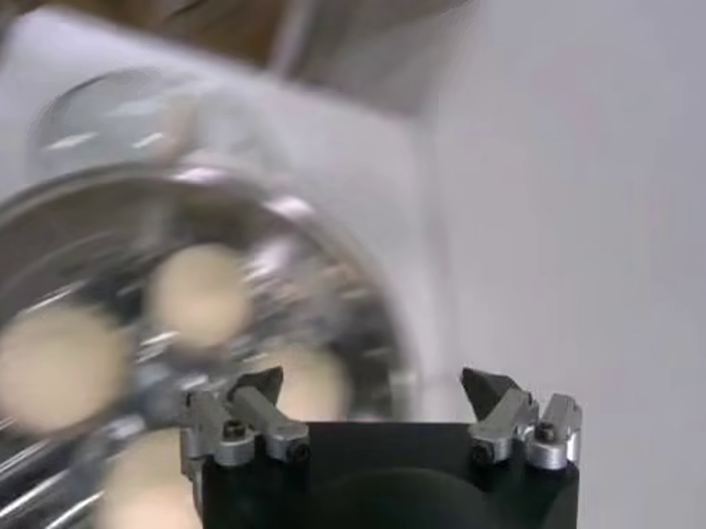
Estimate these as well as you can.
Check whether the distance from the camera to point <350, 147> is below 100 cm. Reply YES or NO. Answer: YES
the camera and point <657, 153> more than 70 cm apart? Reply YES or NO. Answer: NO
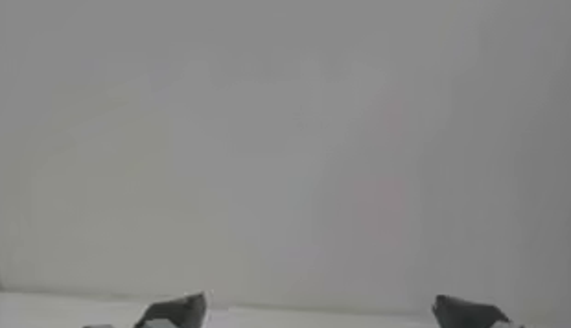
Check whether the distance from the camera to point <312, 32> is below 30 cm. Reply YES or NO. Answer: NO
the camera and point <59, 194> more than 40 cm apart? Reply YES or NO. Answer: YES
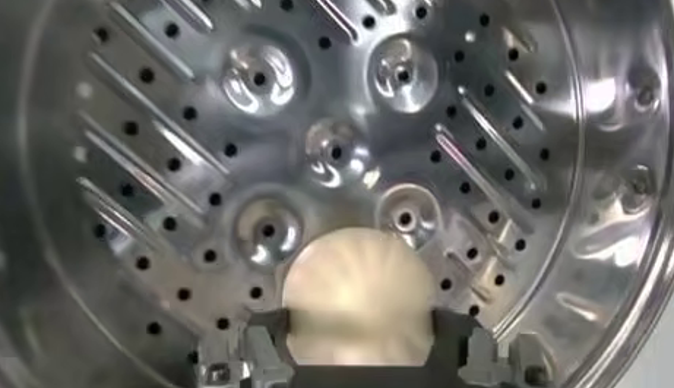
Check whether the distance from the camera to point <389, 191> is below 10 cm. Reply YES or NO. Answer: NO
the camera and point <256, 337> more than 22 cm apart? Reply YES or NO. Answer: NO
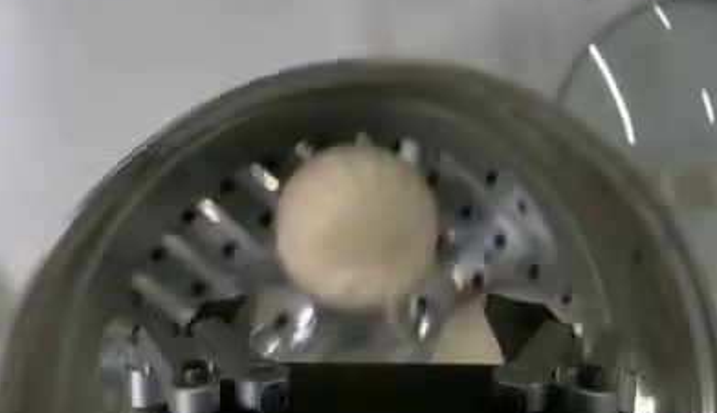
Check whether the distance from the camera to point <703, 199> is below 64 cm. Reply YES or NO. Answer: YES
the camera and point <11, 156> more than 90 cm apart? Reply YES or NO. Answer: NO
